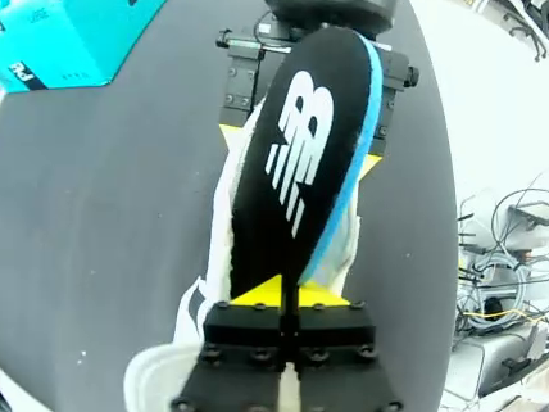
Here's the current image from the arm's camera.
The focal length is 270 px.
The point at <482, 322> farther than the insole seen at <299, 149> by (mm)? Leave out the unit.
584

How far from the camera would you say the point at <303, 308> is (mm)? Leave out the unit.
86

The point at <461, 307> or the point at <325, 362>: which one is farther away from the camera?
point at <461, 307>

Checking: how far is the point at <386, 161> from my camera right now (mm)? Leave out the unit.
245

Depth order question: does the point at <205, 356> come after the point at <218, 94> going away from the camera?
No

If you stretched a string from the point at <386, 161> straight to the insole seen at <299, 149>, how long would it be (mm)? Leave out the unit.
172

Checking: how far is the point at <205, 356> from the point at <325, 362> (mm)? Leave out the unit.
34

